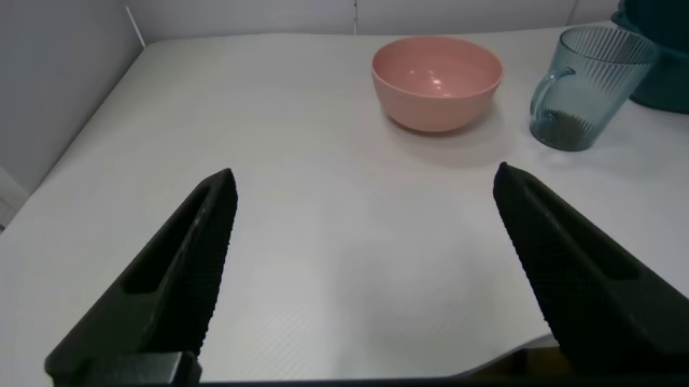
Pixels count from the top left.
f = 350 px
<question>Which half of the photo should I crop off to keep the cup, right or left?</question>
<answer>Left</answer>
<question>Seen through the front of a slide of this image, which side holds the cup, right or left?</question>
<answer>Right</answer>
